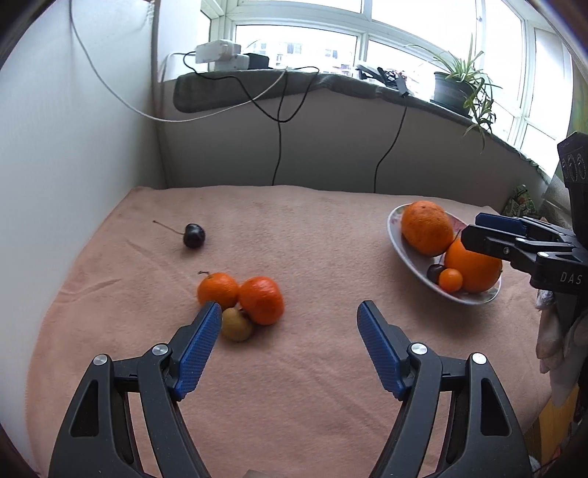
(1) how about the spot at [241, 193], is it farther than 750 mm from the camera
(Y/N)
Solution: N
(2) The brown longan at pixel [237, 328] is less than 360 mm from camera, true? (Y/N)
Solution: Y
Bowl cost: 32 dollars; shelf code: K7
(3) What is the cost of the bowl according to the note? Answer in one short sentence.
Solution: The bowl costs 32 dollars.
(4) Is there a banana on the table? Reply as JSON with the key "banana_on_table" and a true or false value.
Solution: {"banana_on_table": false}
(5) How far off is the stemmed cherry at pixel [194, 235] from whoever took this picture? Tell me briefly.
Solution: About 233 mm.
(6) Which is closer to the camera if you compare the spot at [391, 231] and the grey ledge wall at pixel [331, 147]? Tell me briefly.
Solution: the spot at [391, 231]
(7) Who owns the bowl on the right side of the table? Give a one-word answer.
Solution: Unknown
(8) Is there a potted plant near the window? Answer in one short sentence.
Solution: Yes, a potted plant sits on the ledge by the window.
